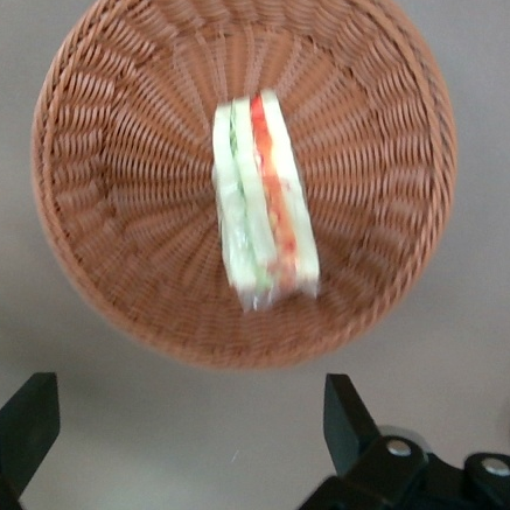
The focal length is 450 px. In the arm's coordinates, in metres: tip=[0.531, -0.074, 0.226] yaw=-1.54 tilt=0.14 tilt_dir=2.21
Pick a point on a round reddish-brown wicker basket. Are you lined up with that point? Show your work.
Round reddish-brown wicker basket: pixel (103, 160)
Where the gripper would land: (242, 234)
Offset right in the image ≈ -0.111 m
Offset up in the image ≈ 0.062 m
Image right, in the arm's axes = (cos(yaw), sin(yaw)) = (cos(-1.54), sin(-1.54)) = (0.031, -1.000)
Image up, in the arm's axes = (-sin(yaw), cos(yaw)) = (1.000, 0.031)
Move = offset right * image right + offset up * image up = -0.111 * (0.031, -1.000) + 0.062 * (1.000, 0.031) = (0.059, 0.113) m
New position = tip + move = (0.531, -0.074) + (0.059, 0.113) = (0.590, 0.039) m
Length of the move = sqrt(0.059^2 + 0.113^2) = 0.127 m
Lined up (within 0.02 m)? 0.127 >= 0.02, so no
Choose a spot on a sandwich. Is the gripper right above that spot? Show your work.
Sandwich: pixel (263, 201)
Where the gripper would land: (242, 234)
Offset right in the image ≈ 0.019 m
Offset up in the image ≈ 0.045 m
Image right, in the arm's axes = (cos(yaw), sin(yaw)) = (cos(-1.54), sin(-1.54)) = (0.031, -1.000)
Image up, in the arm's axes = (-sin(yaw), cos(yaw)) = (1.000, 0.031)
Move = offset right * image right + offset up * image up = 0.019 * (0.031, -1.000) + 0.045 * (1.000, 0.031) = (0.046, -0.018) m
New position = tip + move = (0.531, -0.074) + (0.046, -0.018) = (0.577, -0.092) m
Length of the move = sqrt(0.046^2 + (-0.018)^2) = 0.049 m
Lined up (within 0.02 m)? 0.049 >= 0.02, so no
